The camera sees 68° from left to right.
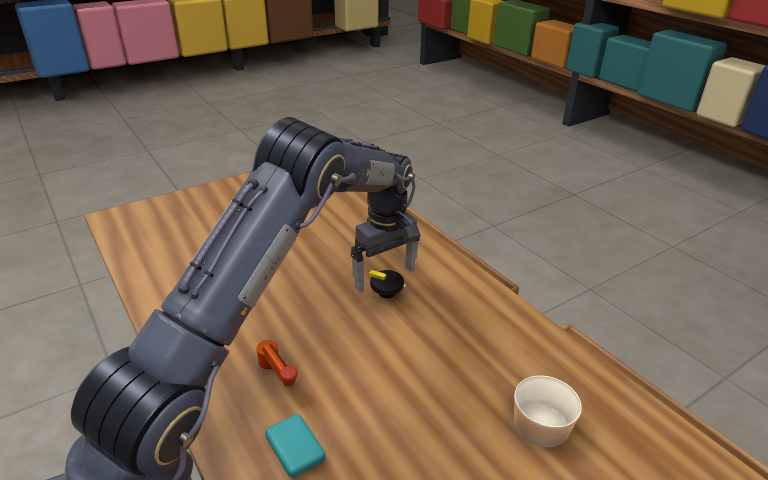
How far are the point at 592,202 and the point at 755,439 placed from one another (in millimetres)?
1508

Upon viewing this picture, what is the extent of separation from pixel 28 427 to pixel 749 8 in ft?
11.479

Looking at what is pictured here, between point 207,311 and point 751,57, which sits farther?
point 751,57

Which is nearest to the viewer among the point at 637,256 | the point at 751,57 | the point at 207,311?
the point at 207,311

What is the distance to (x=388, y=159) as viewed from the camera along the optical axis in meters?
0.923

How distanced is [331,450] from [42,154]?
339.2cm

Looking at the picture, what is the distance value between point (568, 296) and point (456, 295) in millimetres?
1407

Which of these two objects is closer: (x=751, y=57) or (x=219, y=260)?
(x=219, y=260)

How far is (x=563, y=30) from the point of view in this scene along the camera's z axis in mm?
3704

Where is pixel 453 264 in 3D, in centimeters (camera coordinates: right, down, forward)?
(15.1, 5.3, 124.2)

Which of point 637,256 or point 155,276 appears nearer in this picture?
point 155,276

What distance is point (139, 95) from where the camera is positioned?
170.78 inches

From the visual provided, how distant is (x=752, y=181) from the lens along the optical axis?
10.842 feet

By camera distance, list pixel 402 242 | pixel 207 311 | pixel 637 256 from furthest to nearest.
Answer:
pixel 637 256 → pixel 402 242 → pixel 207 311

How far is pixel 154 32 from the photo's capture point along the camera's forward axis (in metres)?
4.134

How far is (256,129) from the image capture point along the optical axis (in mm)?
3830

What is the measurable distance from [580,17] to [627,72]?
0.856 m

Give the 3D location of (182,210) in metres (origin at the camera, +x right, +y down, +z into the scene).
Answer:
(-0.498, -0.073, 1.415)

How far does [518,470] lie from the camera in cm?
82.5

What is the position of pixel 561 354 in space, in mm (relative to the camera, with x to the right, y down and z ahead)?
(317, 204, 1020)

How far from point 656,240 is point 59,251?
9.231ft

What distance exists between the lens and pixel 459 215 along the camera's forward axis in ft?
9.651

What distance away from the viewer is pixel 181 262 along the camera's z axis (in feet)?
4.049
